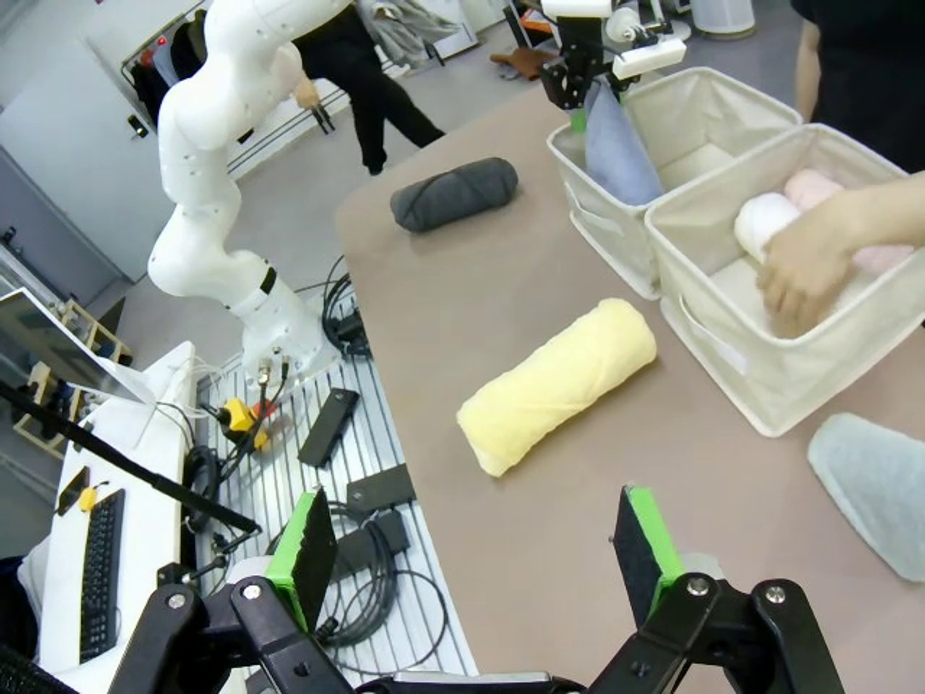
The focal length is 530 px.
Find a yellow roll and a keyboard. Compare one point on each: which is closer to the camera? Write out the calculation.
Yellow roll: pixel (609, 343), depth ≈ 51.3 cm
Keyboard: pixel (104, 535), depth ≈ 89.7 cm
Comparison: 51.3 < 89.7
Answer: yellow roll
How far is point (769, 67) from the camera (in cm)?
217.1
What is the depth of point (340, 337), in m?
1.000
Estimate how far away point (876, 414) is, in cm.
40.7
